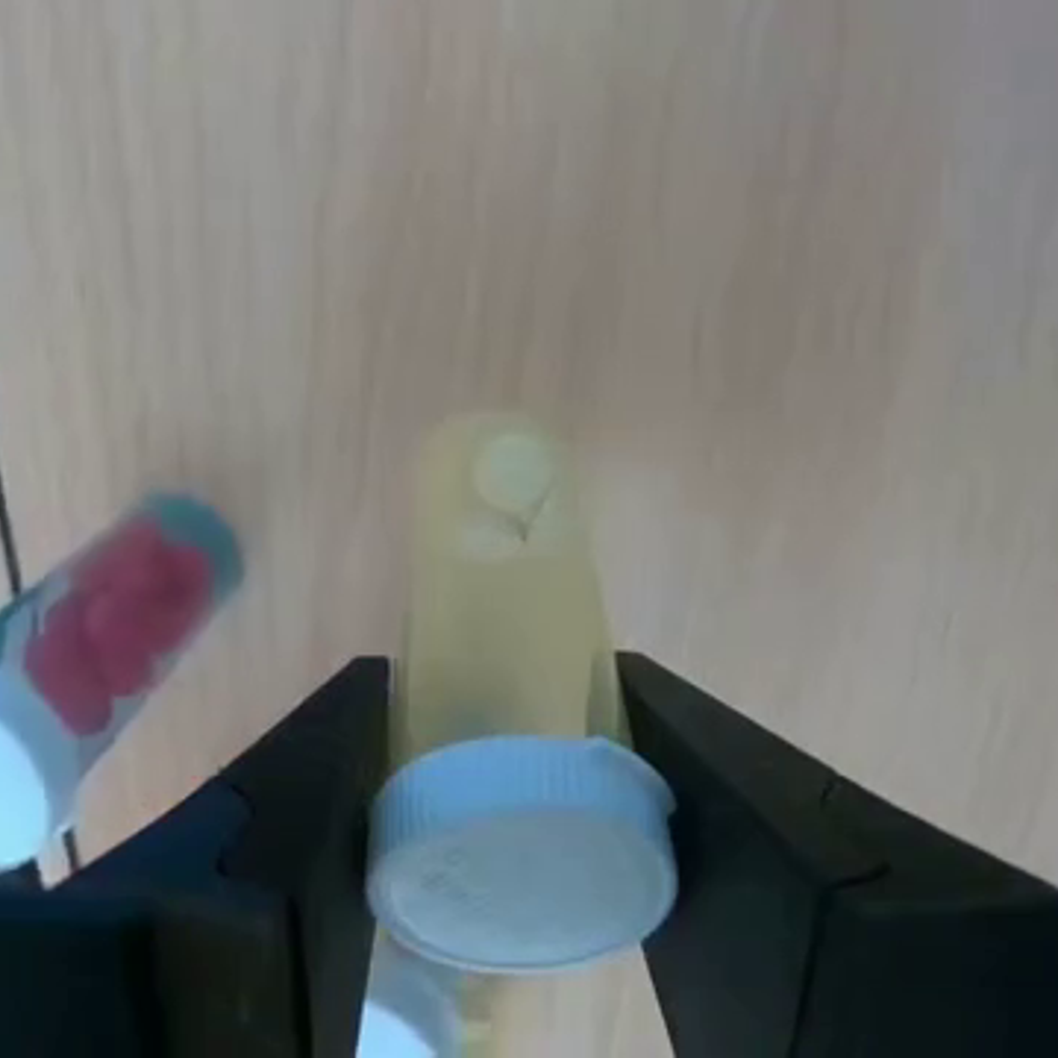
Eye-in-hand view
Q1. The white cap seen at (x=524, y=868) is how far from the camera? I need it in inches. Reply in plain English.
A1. Seen from the camera, the white cap seen at (x=524, y=868) lies at a depth of 3.0 in.

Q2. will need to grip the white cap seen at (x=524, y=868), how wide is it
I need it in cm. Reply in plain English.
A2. Edge to edge, the white cap seen at (x=524, y=868) spans 2.4 cm.

